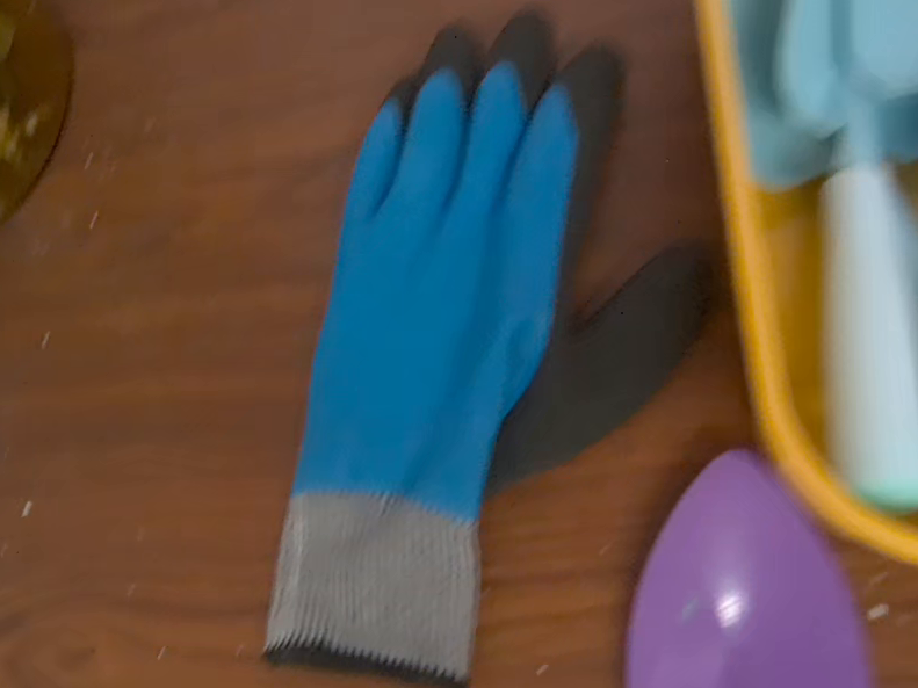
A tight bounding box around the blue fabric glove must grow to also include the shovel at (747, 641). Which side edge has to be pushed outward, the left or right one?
right
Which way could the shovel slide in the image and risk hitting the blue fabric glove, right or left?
left
